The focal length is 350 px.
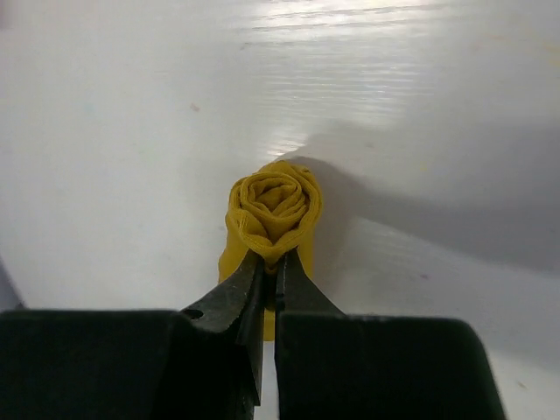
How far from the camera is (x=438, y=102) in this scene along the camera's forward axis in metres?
0.124

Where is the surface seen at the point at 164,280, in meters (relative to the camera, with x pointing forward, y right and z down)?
(0.287, -0.102, 0.061)

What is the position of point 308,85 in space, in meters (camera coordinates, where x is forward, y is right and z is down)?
(0.147, 0.009, -0.053)

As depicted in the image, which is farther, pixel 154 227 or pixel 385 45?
pixel 154 227

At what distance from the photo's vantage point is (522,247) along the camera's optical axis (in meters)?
0.130

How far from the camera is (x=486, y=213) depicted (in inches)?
5.20

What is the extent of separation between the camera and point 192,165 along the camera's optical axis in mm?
207

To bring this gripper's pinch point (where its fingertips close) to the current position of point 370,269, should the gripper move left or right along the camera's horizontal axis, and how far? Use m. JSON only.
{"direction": "right", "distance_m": 0.047}

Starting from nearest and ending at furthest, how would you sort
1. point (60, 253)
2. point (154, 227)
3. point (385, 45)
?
point (385, 45), point (154, 227), point (60, 253)

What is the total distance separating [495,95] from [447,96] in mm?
15

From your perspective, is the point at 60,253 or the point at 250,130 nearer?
the point at 250,130

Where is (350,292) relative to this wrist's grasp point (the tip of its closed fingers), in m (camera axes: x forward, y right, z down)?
(0.036, 0.040, 0.027)

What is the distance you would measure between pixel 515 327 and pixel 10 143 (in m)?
0.428

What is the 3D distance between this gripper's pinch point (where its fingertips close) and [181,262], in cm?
13.7

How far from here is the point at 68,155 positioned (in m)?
0.281

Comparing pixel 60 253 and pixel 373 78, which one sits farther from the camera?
pixel 60 253

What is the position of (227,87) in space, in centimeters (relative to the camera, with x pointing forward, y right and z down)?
(16.9, -2.9, -6.0)

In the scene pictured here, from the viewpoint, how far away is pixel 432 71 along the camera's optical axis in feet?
0.396

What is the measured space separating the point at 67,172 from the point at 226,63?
0.211 meters

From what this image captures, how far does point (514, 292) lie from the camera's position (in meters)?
0.139

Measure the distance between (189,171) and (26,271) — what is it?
17.39 inches

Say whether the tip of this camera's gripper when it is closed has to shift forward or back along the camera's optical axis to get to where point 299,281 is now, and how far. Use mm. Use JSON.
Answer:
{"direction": "back", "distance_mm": 51}

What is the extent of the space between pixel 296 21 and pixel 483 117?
8.0 cm

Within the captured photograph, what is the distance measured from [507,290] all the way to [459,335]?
133mm

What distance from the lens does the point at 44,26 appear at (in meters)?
0.223

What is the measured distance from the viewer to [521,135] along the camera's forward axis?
0.378ft

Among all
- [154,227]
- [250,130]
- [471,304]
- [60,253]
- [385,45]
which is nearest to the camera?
[385,45]
